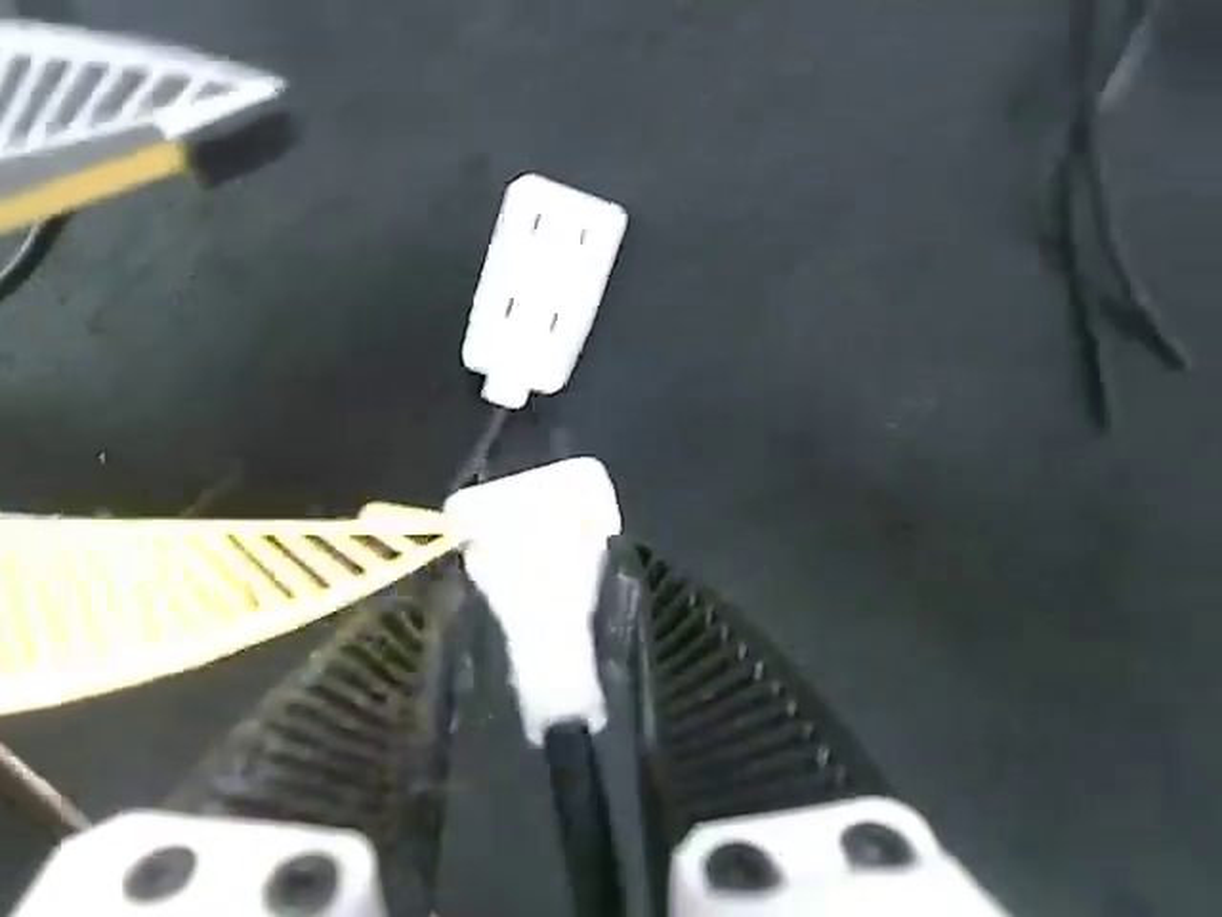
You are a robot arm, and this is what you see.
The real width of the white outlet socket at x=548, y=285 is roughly 3.2 cm.
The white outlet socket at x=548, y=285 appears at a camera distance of 22.8 cm.
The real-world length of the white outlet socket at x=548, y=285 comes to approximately 6.0 cm.
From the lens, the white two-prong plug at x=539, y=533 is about 12.7 cm away.
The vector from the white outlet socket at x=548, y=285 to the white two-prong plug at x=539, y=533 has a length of 11.6 cm.
